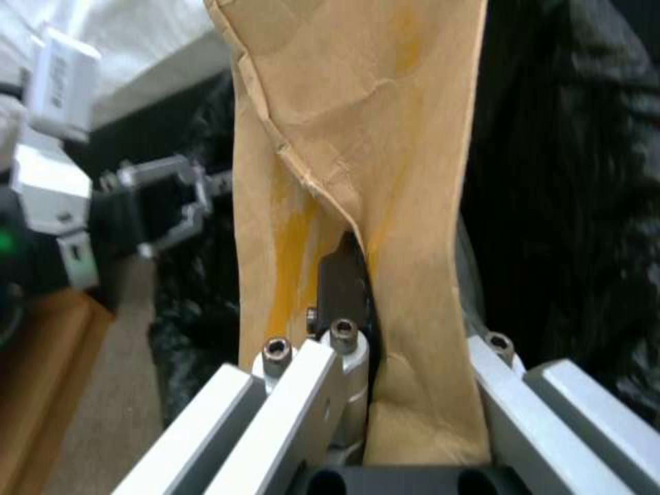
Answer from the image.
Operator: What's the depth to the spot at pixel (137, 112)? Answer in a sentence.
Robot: The spot at pixel (137, 112) has a depth from the camera of 43.0 centimetres.
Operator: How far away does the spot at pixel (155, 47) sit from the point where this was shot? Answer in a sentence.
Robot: The distance between the camera and the spot at pixel (155, 47) comes out to 36.7 centimetres.
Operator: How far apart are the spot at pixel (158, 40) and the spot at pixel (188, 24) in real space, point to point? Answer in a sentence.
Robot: Measured point to point, the spot at pixel (158, 40) and the spot at pixel (188, 24) are 4.2 centimetres apart.
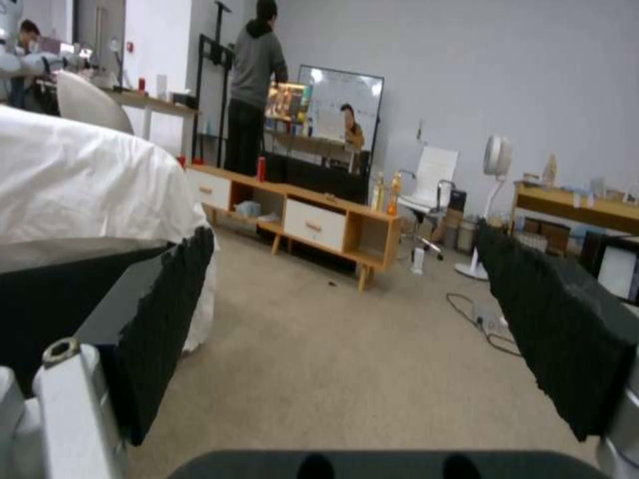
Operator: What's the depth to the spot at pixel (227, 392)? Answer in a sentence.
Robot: The spot at pixel (227, 392) has a depth from the camera of 96.3 centimetres.
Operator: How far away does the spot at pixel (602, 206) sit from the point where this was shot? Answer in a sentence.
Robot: The distance between the camera and the spot at pixel (602, 206) comes out to 296.9 centimetres.
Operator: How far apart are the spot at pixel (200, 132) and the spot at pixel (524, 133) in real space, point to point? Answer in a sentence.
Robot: Measured point to point, the spot at pixel (200, 132) and the spot at pixel (524, 133) are 381.1 centimetres apart.
